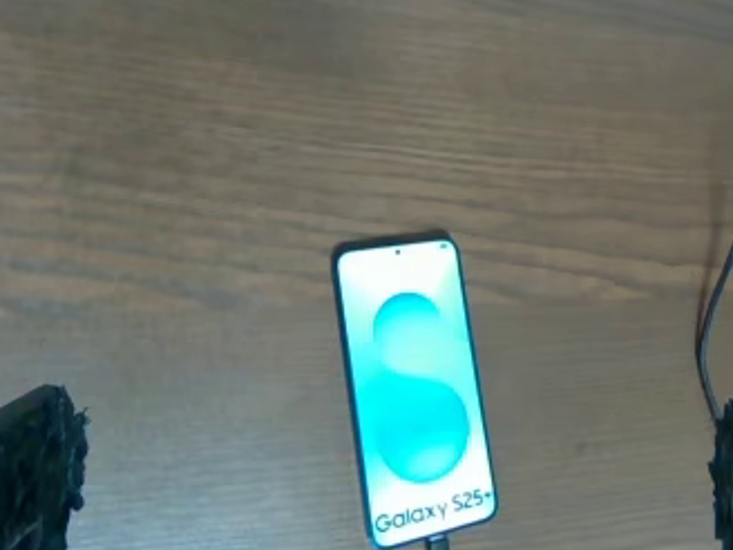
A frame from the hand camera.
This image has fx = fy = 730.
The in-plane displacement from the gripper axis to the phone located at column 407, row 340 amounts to 0.1 cm to the right and 18.8 cm down.
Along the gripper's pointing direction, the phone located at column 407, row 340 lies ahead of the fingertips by 25.0 cm.
